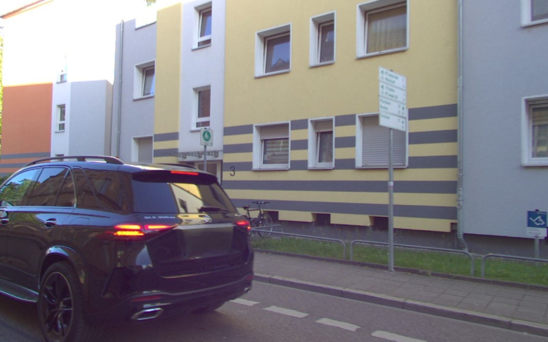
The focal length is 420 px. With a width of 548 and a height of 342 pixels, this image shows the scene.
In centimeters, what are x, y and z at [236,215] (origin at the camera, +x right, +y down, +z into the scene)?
(-39, 44, 429)

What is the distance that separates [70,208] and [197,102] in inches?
426

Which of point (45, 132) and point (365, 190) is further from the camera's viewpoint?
point (45, 132)

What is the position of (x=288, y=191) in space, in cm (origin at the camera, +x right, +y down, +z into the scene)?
(39, 57, 1185)

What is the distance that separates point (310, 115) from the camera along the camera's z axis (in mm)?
11628

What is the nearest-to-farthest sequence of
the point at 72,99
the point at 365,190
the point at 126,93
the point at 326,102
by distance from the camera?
the point at 365,190 < the point at 326,102 < the point at 126,93 < the point at 72,99

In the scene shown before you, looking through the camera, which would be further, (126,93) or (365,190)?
(126,93)

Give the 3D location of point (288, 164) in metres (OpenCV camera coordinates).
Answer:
(0.41, -0.18, 12.47)

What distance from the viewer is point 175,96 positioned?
1453 cm

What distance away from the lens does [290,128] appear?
1221 cm

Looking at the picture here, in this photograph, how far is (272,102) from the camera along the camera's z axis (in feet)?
40.4

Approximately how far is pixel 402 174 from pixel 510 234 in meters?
2.44

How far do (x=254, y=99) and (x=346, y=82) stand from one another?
292 cm

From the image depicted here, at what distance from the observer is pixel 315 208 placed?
1140 cm

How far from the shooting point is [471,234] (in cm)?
941

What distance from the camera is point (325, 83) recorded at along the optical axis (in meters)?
11.5

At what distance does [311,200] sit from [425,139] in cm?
322

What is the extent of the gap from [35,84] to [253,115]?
1798 cm

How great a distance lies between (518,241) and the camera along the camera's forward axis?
9.00 metres

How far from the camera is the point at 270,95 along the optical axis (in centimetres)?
1236

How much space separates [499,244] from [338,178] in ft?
12.3

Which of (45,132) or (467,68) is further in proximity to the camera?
(45,132)

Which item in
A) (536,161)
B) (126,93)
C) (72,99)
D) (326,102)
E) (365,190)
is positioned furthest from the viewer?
(72,99)
